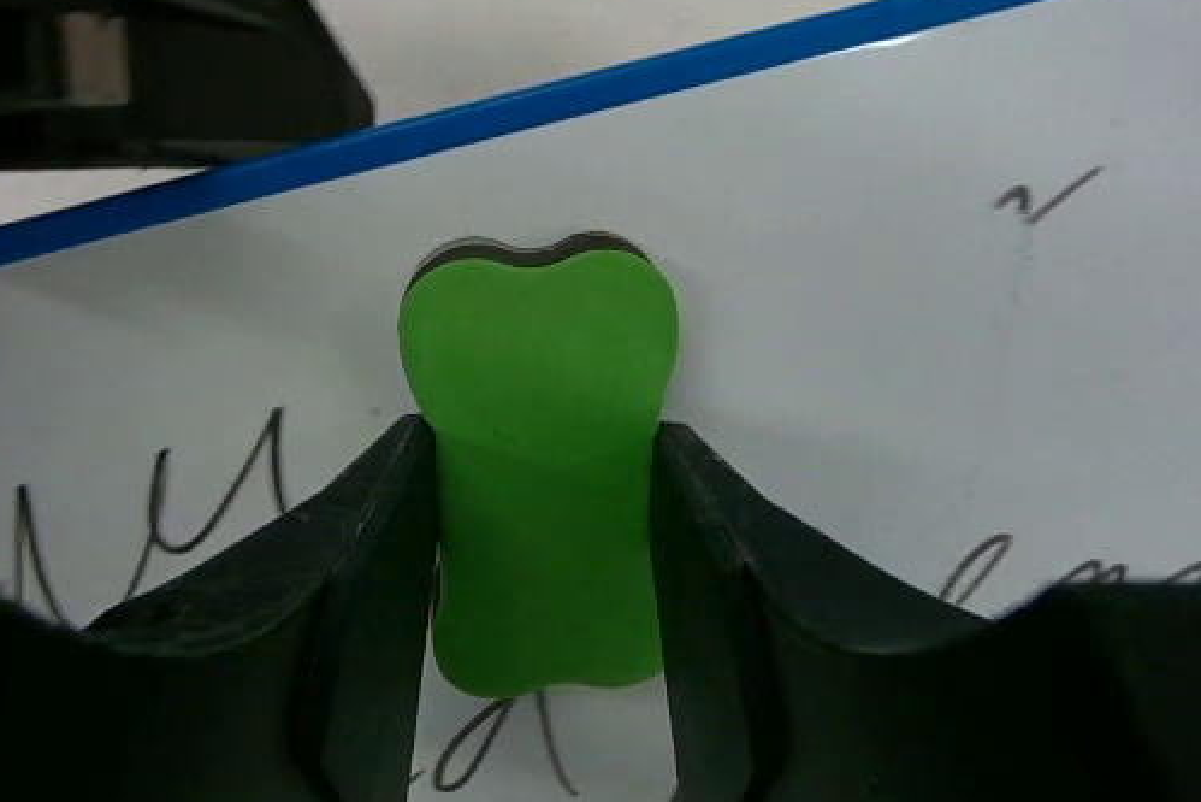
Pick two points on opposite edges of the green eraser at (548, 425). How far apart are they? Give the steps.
Physical span ≈ 6.6 cm
Opposite edges: (529, 249), (577, 682)
Apparent span = √((577 - 529)² + (682 - 249)²) = 436 px
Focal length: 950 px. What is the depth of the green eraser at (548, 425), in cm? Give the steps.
Distance = focal length · physical span / apparent span = 950 · 6.6 / 436 = 14.4 cm
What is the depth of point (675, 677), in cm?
11.2
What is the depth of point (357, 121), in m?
0.181
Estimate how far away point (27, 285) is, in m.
0.139
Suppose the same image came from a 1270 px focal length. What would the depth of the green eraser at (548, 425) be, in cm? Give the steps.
Distance = focal length · physical span / apparent span = 1270 · 6.6 / 436 = 19.2 cm
